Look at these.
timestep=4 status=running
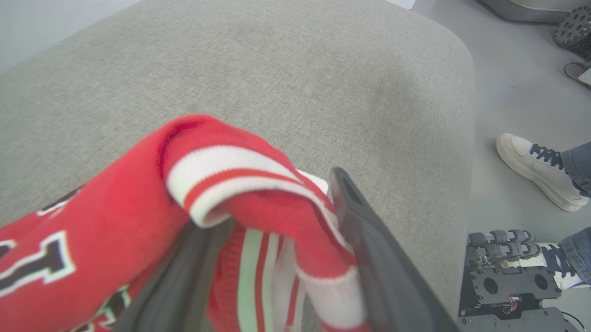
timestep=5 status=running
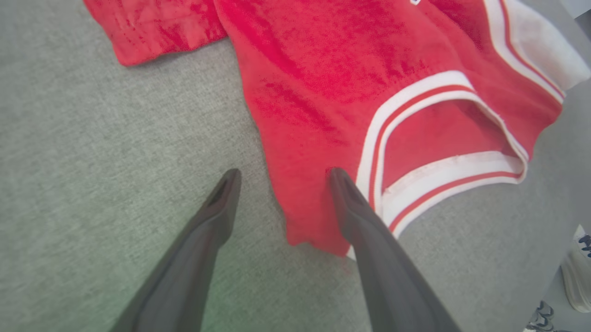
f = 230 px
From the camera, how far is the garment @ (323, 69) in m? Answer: 0.12 meters
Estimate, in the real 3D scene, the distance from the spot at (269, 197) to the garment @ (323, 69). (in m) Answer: 0.07 meters
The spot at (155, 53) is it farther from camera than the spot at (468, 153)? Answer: no
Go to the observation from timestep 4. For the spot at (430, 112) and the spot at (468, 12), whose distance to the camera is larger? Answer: the spot at (468, 12)
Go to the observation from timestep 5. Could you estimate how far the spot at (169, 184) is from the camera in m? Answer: 0.10 meters
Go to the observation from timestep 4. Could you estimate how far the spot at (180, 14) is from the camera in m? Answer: 0.28 meters
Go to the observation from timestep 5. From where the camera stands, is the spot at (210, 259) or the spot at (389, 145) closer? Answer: the spot at (210, 259)
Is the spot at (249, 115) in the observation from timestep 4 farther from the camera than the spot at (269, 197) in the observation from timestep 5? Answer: yes
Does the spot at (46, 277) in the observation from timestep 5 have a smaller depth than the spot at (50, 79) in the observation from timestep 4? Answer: yes
